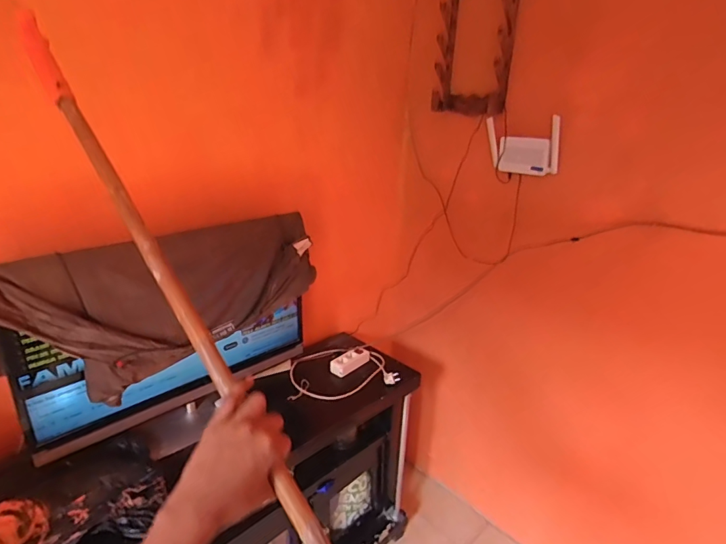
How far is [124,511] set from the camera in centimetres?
89.7

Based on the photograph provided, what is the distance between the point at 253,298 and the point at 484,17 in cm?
104.4

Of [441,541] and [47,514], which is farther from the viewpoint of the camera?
[441,541]

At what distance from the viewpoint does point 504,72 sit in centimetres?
129.7

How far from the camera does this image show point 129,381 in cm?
99.5

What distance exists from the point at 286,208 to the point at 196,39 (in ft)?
1.82

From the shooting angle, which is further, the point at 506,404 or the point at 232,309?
the point at 506,404

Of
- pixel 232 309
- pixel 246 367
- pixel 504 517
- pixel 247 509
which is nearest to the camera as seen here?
pixel 247 509

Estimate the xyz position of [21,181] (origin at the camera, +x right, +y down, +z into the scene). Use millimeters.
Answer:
(-767, -203, 987)

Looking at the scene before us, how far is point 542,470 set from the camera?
1813 millimetres

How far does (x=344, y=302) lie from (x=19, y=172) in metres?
1.12

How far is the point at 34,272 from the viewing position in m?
0.86

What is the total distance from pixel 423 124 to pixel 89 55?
3.215 feet

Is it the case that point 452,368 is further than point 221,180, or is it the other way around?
point 452,368

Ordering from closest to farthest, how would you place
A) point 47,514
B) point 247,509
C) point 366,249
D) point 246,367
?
point 247,509, point 47,514, point 246,367, point 366,249

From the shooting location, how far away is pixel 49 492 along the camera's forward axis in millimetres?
935

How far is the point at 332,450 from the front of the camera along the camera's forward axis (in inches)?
56.68

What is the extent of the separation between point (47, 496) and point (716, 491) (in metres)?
1.90

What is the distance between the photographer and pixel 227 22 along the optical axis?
3.784 feet

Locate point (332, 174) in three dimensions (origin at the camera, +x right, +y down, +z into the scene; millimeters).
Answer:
(-106, -344, 1574)

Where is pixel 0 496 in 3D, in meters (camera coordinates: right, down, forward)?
(-0.761, 0.471, 0.923)

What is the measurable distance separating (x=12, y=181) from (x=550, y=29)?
1455 mm

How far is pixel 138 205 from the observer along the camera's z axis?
1.15m
